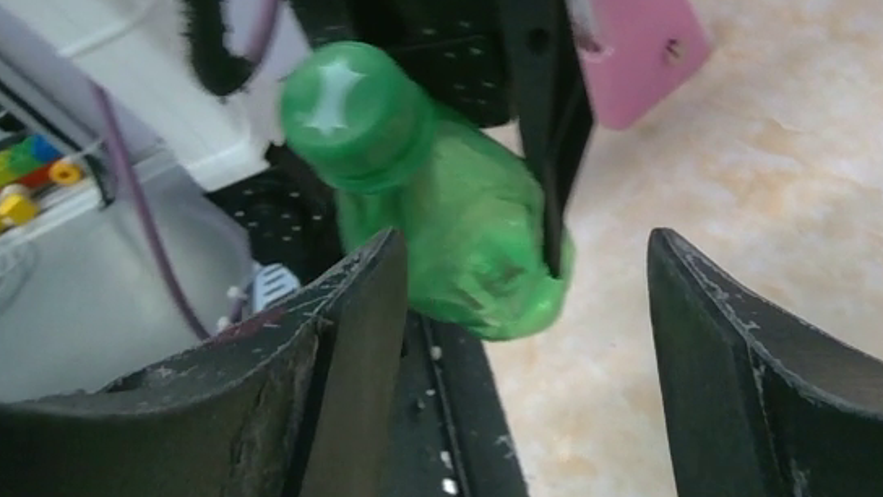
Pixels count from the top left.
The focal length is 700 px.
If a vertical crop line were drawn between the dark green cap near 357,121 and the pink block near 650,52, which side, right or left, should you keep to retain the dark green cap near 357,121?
left
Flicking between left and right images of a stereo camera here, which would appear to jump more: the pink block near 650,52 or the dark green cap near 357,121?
the dark green cap
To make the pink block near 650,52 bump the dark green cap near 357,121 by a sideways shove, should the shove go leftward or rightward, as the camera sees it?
leftward
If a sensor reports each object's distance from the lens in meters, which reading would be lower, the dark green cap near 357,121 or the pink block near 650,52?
the dark green cap
